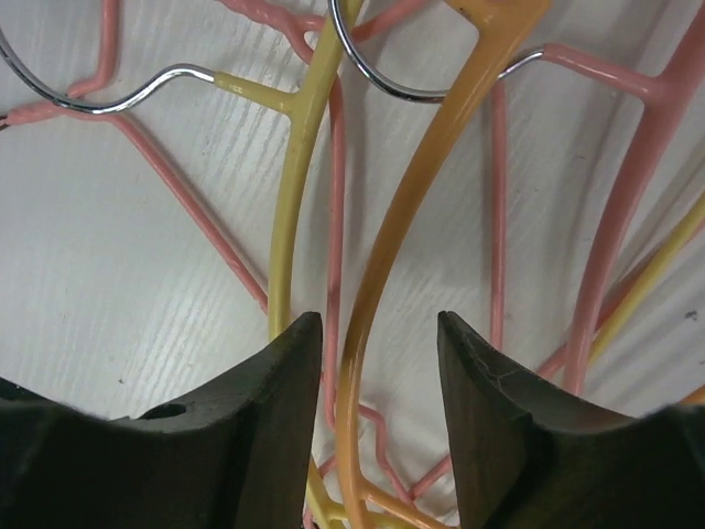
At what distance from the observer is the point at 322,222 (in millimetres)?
161

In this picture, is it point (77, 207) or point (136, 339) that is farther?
point (136, 339)

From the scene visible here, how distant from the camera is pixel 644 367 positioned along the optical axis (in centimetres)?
16.5

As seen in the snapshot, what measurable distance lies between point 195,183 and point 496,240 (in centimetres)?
10.2

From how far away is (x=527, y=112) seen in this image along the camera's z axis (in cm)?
13.4

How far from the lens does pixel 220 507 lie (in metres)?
0.062

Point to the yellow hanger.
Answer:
(299, 176)

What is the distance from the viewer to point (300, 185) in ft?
0.433

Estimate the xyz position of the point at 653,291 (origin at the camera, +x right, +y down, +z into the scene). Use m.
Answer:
(0.100, 0.009, 0.151)

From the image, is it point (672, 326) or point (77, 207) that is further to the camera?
point (77, 207)

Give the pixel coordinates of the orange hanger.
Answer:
(410, 209)

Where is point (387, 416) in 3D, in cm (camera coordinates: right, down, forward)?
(1.5, 6.3, 19.6)

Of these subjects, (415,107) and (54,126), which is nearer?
(415,107)

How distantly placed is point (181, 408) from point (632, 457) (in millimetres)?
65

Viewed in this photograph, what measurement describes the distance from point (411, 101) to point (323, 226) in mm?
50

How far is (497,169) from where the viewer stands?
5.55 inches

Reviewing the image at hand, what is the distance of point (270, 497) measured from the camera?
0.078 m

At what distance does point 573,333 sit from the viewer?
161mm

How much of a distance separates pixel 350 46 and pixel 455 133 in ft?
0.119
